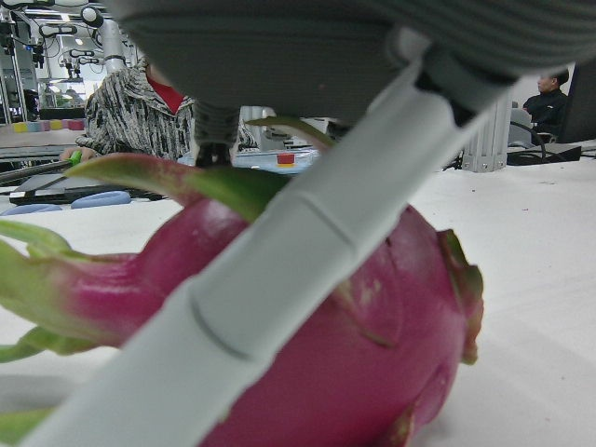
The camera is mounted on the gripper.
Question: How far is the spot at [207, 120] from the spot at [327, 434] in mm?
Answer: My estimate is 101 millimeters.

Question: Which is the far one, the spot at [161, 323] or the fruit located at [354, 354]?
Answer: The fruit located at [354, 354] is the farther one.

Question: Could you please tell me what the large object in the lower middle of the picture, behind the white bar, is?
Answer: A dragon fruit.

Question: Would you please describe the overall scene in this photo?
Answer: A pink dragon fruit with green-tipped scales lies on a white surface, partly hidden by a blurry white bar and a dark grey part close to the camera. Behind it is a bright indoor workspace with people, tables and robotic arms.

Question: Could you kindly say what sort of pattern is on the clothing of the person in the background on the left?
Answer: An irregular black and whitish streaky pattern.

